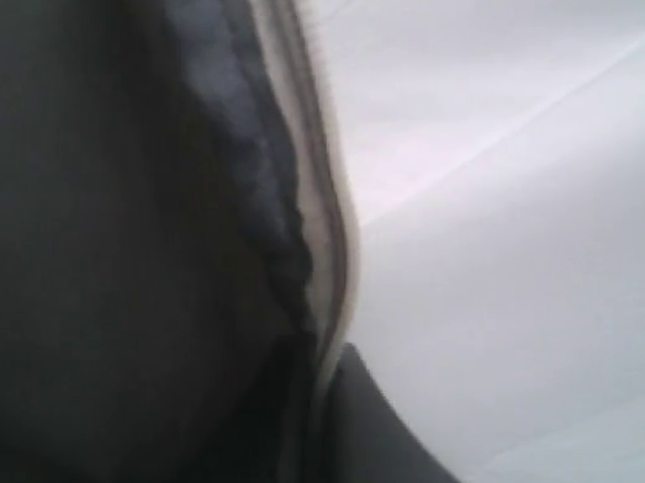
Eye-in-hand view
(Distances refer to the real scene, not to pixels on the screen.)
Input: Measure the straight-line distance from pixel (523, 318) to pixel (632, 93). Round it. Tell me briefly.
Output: approx 7 inches
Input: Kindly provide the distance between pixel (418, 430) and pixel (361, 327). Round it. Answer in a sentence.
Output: It's about 5 inches.
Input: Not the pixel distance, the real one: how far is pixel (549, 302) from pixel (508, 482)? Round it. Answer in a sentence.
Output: The distance is about 7 inches.
